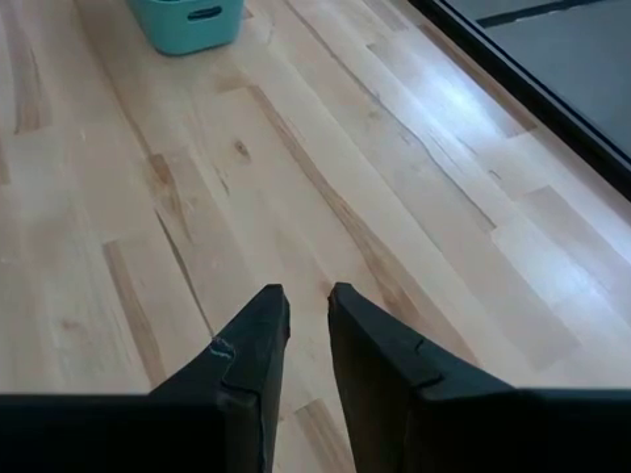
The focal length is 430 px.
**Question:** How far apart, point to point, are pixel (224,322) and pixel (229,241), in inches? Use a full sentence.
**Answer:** distance from pixel (224,322) to pixel (229,241) is roughly 2.4 in

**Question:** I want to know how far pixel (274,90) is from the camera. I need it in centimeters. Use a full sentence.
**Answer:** From the lens, pixel (274,90) is about 39.1 cm away.

